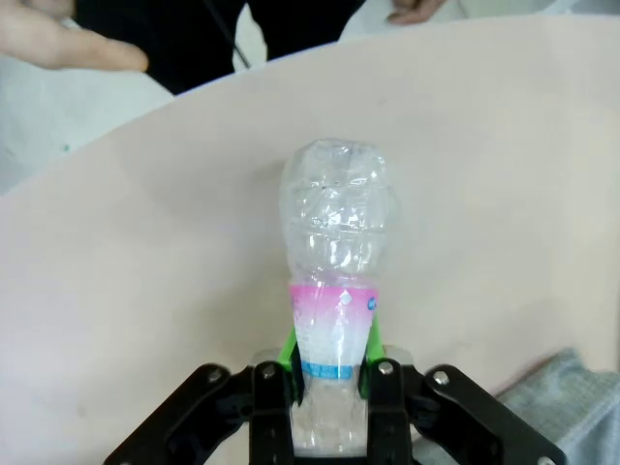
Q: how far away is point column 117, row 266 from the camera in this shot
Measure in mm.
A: Roughly 200 mm.
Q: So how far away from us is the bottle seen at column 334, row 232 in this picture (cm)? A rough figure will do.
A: The bottle seen at column 334, row 232 sits about 11 cm away.
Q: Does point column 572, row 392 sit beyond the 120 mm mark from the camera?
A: Yes
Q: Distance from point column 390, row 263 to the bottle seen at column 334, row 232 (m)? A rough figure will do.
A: Roughly 0.12 m in a straight line.
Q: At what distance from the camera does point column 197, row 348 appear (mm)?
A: The depth is 210 mm.
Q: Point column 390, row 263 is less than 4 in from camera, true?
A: No
